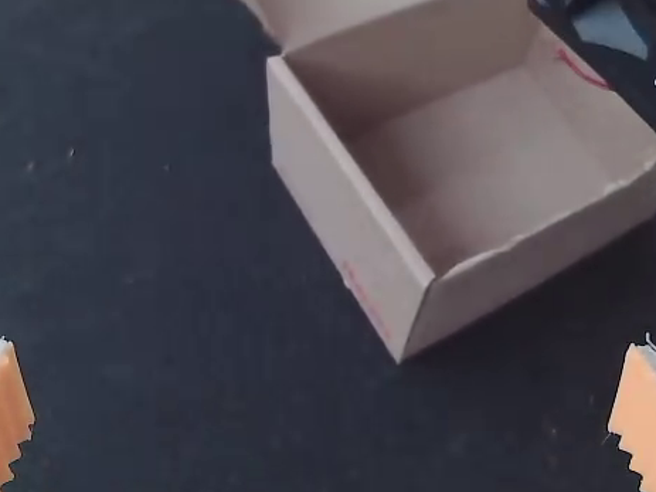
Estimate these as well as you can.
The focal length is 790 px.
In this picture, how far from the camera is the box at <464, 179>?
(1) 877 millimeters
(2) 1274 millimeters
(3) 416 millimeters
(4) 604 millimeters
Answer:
3
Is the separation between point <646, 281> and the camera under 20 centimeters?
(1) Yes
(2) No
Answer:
2
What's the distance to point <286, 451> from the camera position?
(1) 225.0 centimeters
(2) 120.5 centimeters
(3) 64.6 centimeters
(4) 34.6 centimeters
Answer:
4
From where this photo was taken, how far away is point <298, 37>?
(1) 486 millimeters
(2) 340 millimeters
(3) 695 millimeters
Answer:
2
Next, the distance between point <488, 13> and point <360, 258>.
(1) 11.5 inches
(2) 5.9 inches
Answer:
2
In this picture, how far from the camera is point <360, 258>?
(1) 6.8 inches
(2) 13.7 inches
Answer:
2
